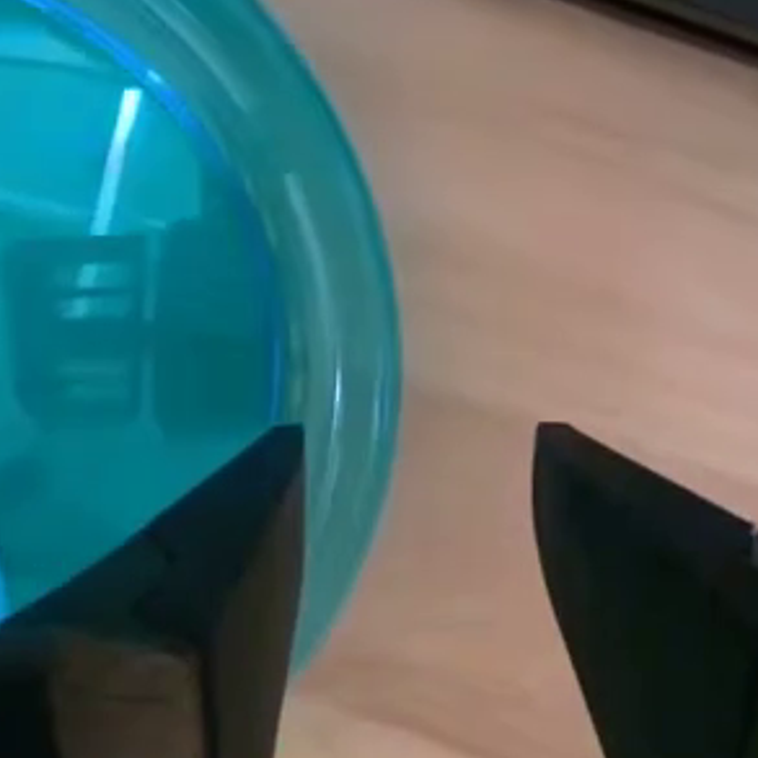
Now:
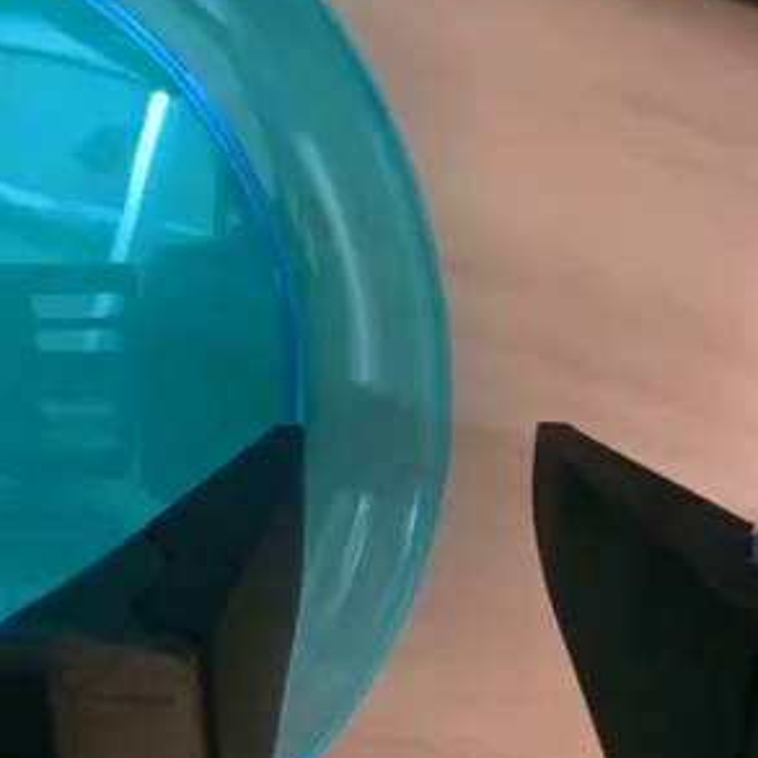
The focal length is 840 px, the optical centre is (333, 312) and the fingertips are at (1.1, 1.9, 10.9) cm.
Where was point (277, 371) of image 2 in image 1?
[252, 343]
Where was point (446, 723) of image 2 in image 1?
[410, 644]
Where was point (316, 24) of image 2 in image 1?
[284, 51]
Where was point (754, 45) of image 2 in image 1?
[653, 66]
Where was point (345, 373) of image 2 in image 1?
[313, 344]
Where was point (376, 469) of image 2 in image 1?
[340, 422]
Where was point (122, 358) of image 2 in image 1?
[133, 324]
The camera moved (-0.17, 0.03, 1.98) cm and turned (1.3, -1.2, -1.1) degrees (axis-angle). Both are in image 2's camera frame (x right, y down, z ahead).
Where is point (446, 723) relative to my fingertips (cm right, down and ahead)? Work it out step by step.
Same point in image 1: (410, 644)
Lens distortion: small
Corrected for the turn = (410, 644) rotated by (-1.3, 1.2, 1.1) degrees = (422, 669)
Disparity in y = 669 - 723 = -54 px
Pixels from centre = 669 - 312 = 357 px
Depth = (focal length * move down - pixels from centre * move ahead) / disparity = (840 * 0.03 - 357 * 1.98) / (-54) = (25.2 - 706.86) / (-54) = -681.66 / (-54) = 12.6 cm
Right of the camera = (x - centre x) * depth / focal length = (446 - 333) * 12.6 / 840 = 1.7 cm
Down from the camera = (y - centre y) * depth / focal length = (723 - 312) * 12.6 / 840 = 6.2 cm
From the fingertips = (right, down, depth) - fingertips = (1.7, 6.2, 12.6) - (1.1, 1.9, 10.9) = (0.6, 4.3, 1.7) cm
Between the fingers? no
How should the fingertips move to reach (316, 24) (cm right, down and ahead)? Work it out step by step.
Same point in image 1: (284, 51)
Lens distortion: small
Corrected for the turn = (284, 51) rotated by (-1.3, 1.2, 1.1) degrees = (307, 71)
Disparity in y = 71 - 24 = 47 px
Pixels from centre = 71 - 312 = -241 px
Depth = (focal length * move down - pixels from centre * move ahead) / disparity = (840 * 0.03 - (-241) * 1.98) / 47 = (25.2 - (-477.18)) / 47 = 502.38 / 47 = 10.7 cm
Right of the camera = (x - centre x) * depth / focal length = (316 - 333) * 10.7 / 840 = -0.2 cm
Down from the camera = (y - centre y) * depth / focal length = (24 - 312) * 10.7 / 840 = -3.7 cm
From the fingertips = (right, down, depth) - fingertips = (-0.2, -3.7, 10.7) - (1.1, 1.9, 10.9) = (-1.3, -5.6, -0.2) cm
Between the fingers? no
